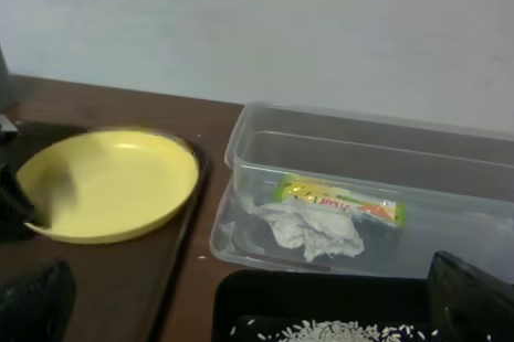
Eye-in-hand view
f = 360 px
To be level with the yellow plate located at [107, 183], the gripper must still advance 0.272 m.
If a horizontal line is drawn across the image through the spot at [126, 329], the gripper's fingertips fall above it.
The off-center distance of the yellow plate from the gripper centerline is 0.151 m left.
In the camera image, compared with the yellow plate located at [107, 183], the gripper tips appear lower.
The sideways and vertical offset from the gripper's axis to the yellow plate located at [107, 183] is 0.151 m left and 0.121 m down.
